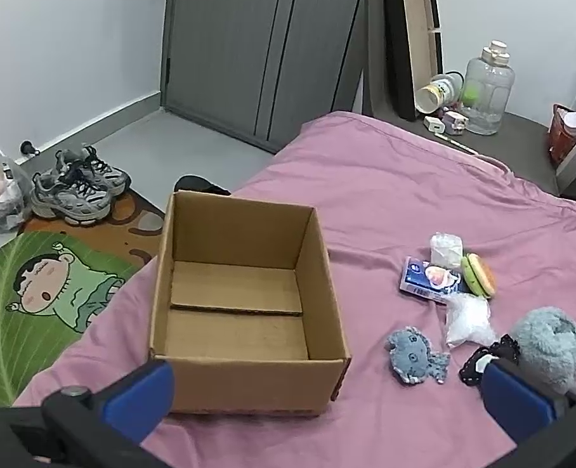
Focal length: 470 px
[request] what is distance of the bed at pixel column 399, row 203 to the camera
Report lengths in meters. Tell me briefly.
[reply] The bed at pixel column 399, row 203 has a depth from the camera of 0.70 m.
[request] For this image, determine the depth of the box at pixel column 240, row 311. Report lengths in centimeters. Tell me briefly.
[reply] Along the camera's viewing axis, the box at pixel column 240, row 311 is 50 cm out.
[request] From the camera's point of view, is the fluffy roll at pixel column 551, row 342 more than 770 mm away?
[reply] no
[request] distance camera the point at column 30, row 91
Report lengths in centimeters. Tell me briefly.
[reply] Looking through the camera, the point at column 30, row 91 is about 124 cm away.
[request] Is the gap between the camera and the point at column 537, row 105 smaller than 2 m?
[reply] yes
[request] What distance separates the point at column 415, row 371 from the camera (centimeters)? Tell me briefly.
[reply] The point at column 415, row 371 has a depth from the camera of 46 cm.
